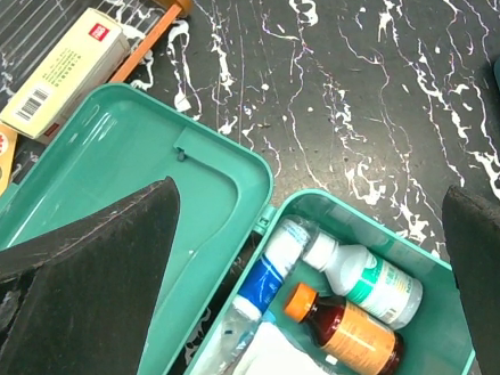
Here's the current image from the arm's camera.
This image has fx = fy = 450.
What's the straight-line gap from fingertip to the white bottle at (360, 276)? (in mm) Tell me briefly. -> roughly 234 millimetres
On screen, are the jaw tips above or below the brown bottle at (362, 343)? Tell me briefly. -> In the frame, the jaw tips are above the brown bottle at (362, 343).
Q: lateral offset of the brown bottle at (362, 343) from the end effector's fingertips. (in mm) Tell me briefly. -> 41 millimetres to the right, roughly.
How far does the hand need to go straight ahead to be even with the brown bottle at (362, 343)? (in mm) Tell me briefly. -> Roughly 19 millimetres.
